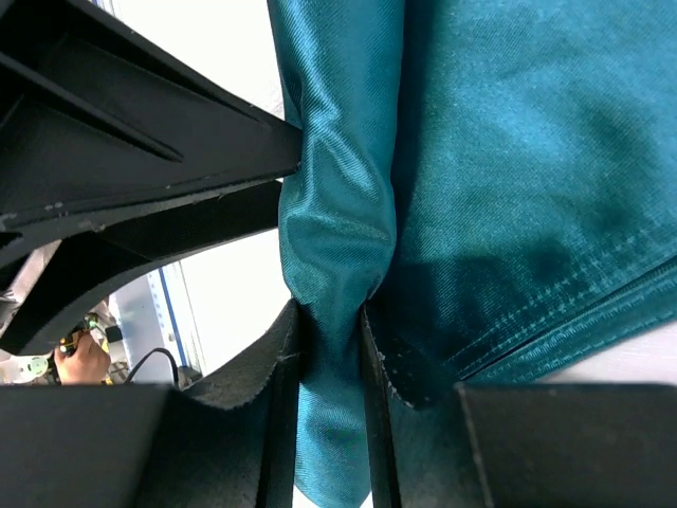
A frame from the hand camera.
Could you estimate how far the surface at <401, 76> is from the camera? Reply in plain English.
Close to 12.0 centimetres.
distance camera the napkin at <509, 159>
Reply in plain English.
About 9.8 centimetres.
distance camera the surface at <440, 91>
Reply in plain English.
10.7 centimetres or so.
